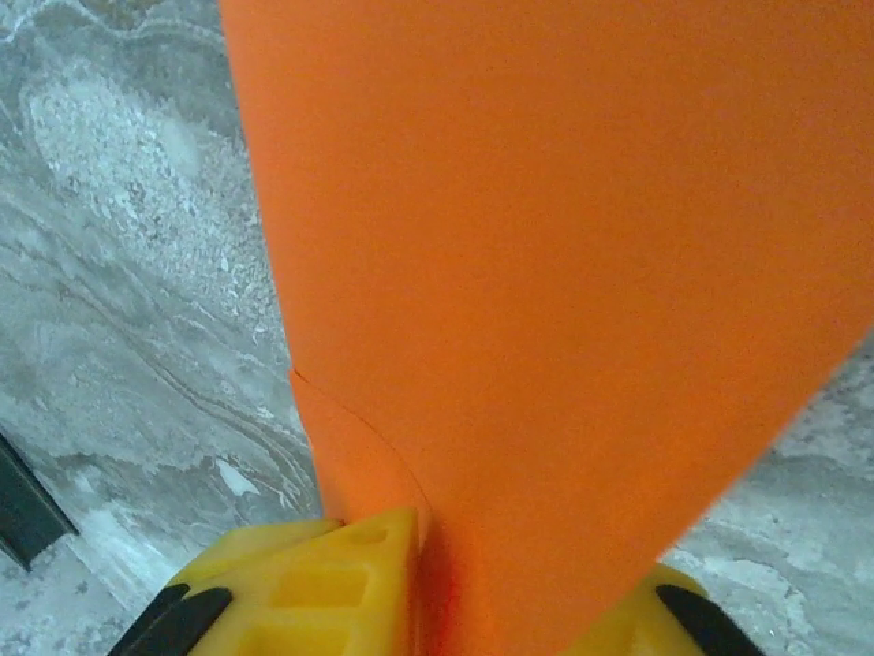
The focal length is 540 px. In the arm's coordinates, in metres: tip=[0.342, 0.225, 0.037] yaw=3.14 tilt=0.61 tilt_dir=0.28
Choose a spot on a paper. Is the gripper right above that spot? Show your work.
Paper: at (546, 246)
Going straight down, the gripper lands at: (470, 496)
Gap right in the image ≈ 0.007 m
Gap up in the image ≈ 0.050 m
Image right, in the arm's axes = (cos(yaw), sin(yaw)) = (cos(3.14), sin(3.14)) = (-1.000, 0.002)
Image up, in the arm's axes = (-sin(yaw), cos(yaw)) = (-0.002, -1.000)
Move = gap right * image right + gap up * image up = 0.007 * (-1.000, 0.002) + 0.050 * (-0.002, -1.000) = (-0.007, -0.050) m
Target = tip + move = (0.342, 0.225) + (-0.007, -0.050) = (0.335, 0.175) m
Distance to move = sqrt((-0.007)^2 + (-0.050)^2) = 0.050 m
Lined up (within 0.02 m)? 0.050 >= 0.02, so no
